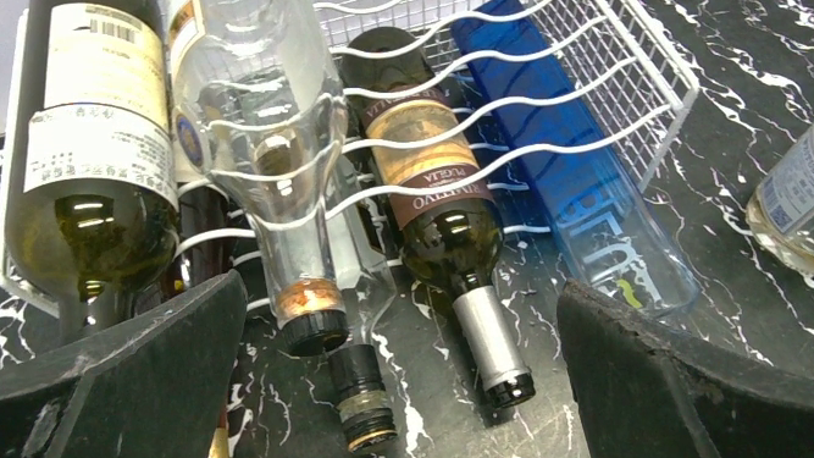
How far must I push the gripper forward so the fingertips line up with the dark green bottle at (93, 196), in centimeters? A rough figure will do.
8 cm

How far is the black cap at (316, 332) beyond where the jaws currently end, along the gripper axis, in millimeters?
23 mm

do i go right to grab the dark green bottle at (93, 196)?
no

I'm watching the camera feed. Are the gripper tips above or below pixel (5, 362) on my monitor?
above

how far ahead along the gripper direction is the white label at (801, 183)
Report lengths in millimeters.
153 mm

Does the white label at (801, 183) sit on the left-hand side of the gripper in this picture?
no

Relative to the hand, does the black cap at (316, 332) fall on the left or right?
left

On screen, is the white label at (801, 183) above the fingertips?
yes

